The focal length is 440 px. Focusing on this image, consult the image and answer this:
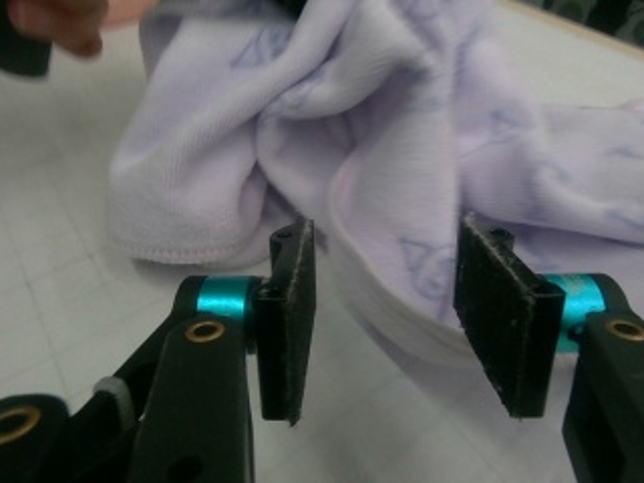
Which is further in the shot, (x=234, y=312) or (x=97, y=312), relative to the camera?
(x=97, y=312)

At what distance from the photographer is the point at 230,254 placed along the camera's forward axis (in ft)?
0.590

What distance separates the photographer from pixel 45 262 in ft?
0.613

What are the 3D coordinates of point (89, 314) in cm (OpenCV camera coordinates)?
(-8.8, 2.8, 16.9)

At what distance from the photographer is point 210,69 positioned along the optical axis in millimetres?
164

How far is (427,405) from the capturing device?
14.4 cm

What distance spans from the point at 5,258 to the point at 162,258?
7.2cm

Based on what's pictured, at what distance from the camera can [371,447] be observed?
13.6 cm

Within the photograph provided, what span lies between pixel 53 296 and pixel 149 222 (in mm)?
49

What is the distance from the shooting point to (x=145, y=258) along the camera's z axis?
176 millimetres

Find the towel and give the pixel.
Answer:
[369, 99]

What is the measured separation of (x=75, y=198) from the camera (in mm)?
214

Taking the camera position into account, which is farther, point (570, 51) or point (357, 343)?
point (570, 51)

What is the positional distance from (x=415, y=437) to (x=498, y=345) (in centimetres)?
7.3

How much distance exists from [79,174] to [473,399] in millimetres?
210

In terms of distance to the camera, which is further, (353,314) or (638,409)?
(353,314)

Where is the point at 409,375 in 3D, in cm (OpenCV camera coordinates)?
(3.1, 4.7, 15.2)

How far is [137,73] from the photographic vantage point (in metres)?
0.293
